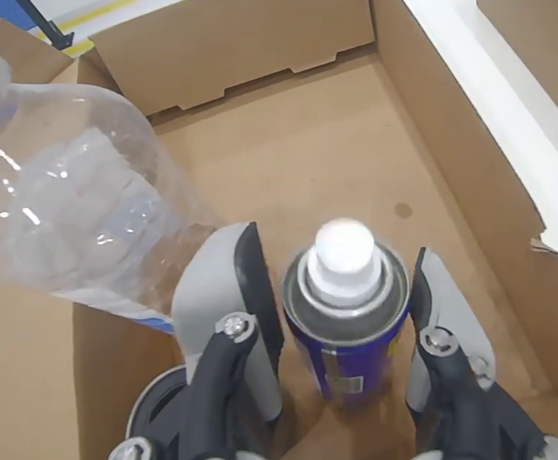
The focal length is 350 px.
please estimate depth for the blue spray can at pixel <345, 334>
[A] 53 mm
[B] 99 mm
B

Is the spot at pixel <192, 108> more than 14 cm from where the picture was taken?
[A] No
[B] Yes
B

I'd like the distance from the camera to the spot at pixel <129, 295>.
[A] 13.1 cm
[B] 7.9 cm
A

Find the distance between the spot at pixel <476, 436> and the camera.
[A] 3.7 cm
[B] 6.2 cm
B

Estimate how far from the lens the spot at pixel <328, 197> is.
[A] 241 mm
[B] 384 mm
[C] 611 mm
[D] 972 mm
A

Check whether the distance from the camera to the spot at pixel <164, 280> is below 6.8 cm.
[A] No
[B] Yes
A

